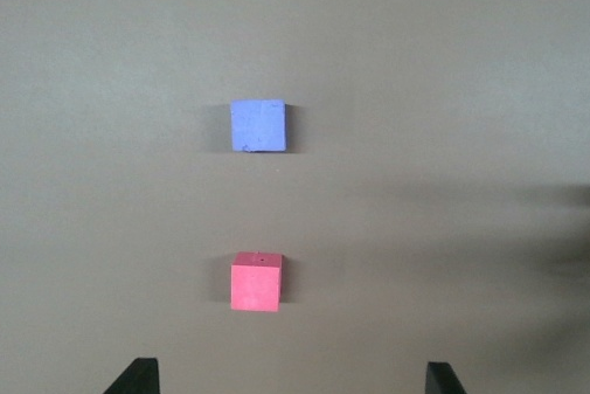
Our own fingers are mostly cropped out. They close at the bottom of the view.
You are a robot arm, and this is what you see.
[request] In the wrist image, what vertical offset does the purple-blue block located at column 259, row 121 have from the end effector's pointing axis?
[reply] Up by 141 millimetres.
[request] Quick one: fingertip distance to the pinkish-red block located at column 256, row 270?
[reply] 404 millimetres.
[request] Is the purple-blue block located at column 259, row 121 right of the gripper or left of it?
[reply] Left.
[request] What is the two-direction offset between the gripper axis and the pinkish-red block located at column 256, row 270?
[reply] Left by 71 millimetres, down by 39 millimetres.
